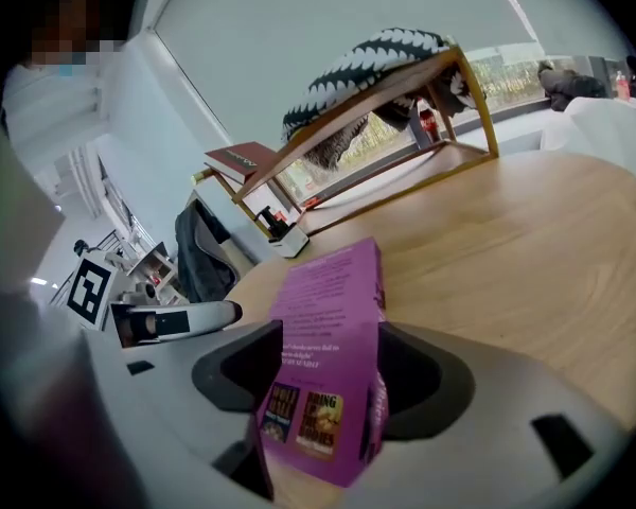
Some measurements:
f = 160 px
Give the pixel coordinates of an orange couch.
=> Not in frame.
